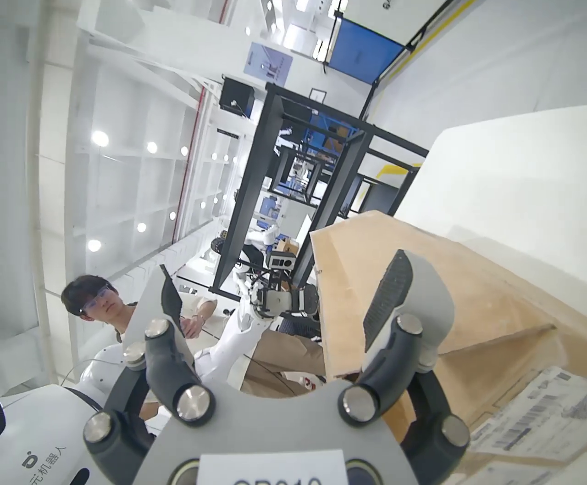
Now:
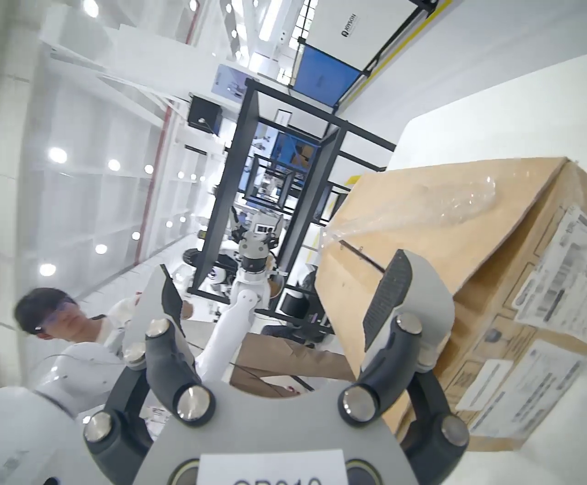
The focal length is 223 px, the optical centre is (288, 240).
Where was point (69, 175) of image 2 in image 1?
[111, 157]
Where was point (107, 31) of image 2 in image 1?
[141, 15]
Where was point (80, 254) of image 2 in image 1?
[122, 231]
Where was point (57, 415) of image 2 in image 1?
[88, 413]
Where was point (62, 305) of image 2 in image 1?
[102, 291]
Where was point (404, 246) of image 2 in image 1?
hidden
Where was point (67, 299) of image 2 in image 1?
[106, 286]
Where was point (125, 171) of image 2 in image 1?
[162, 153]
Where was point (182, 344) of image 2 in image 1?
on the gripper
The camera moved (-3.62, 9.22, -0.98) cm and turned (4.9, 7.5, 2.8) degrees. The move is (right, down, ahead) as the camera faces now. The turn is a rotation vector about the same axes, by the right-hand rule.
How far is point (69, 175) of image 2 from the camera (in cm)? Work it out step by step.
In image 1: (111, 157)
Lens distortion: too large to triangulate
Depth ≈ 335.3 cm
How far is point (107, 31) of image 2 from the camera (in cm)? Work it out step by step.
In image 1: (141, 15)
Lens distortion: too large to triangulate
Depth ≈ 285.6 cm
